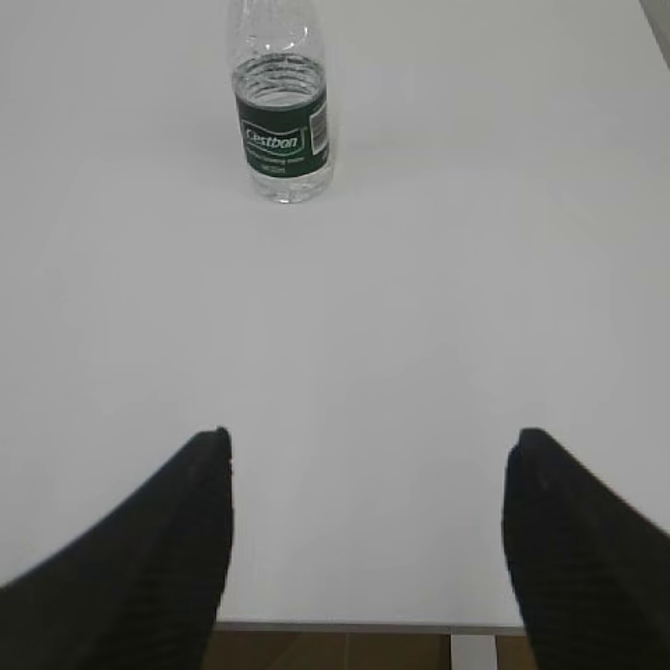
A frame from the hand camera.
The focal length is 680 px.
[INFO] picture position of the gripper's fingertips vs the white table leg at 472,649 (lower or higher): Higher
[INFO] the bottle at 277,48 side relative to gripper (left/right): Left
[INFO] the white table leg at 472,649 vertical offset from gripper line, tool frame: 20.3 cm down
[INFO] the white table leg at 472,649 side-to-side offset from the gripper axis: 5.2 cm to the right
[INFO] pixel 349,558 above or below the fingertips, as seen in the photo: Below
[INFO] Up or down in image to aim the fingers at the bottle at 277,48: Up
